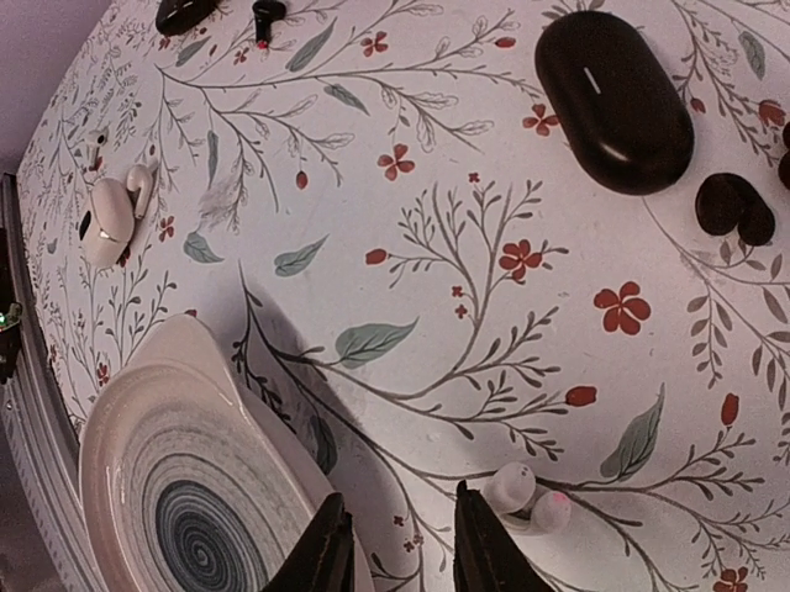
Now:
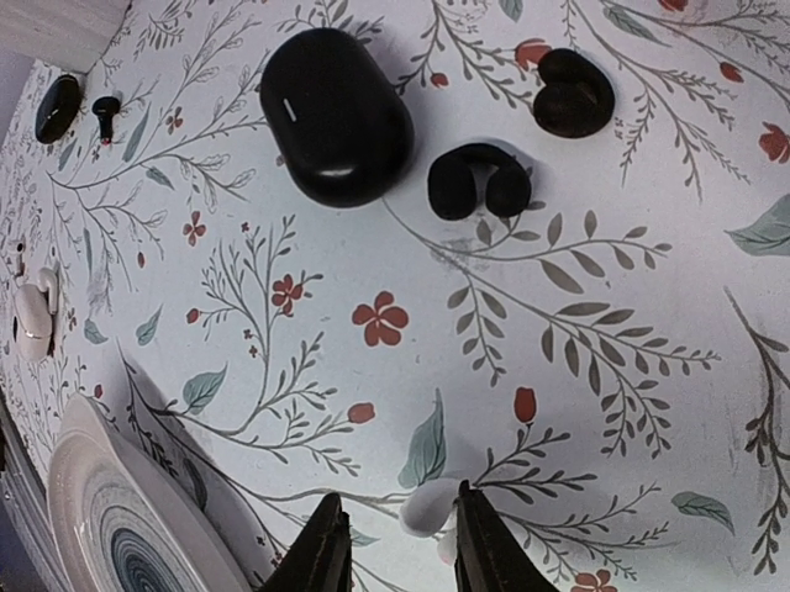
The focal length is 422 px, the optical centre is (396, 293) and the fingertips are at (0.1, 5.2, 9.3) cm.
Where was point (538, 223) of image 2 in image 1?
[766, 257]
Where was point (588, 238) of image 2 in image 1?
out of view
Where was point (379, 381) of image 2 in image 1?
[609, 367]
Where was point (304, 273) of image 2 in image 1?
[546, 243]
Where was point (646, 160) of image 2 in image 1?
out of view
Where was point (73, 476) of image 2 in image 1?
[126, 407]
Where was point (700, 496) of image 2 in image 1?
out of view
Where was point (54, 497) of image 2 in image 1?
[96, 426]
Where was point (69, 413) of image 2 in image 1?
[161, 337]
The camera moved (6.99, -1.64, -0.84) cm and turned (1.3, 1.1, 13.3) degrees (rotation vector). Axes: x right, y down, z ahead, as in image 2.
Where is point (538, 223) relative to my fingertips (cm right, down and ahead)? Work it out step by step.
Same point in image 1: (766, 257)
Lens distortion: too large to triangulate
Estimated depth: about 10.7 cm
Right of the camera: about 3.8 cm
Down from the camera: about -1.9 cm
Offset = (right, down, depth) - fingertips = (3.8, -1.9, 10.7) - (0.1, 5.2, 9.3) = (3.7, -7.1, 1.4) cm
Between the fingers? no
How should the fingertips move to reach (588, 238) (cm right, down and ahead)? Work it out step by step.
Same point in image 1: out of view, so can't triangulate
Estimated depth: about 10.2 cm
Right of the camera: about 5.0 cm
Down from the camera: about -1.4 cm
Offset = (right, down, depth) - fingertips = (5.0, -1.4, 10.2) - (0.1, 5.2, 9.3) = (4.9, -6.6, 0.9) cm
Between the fingers? no
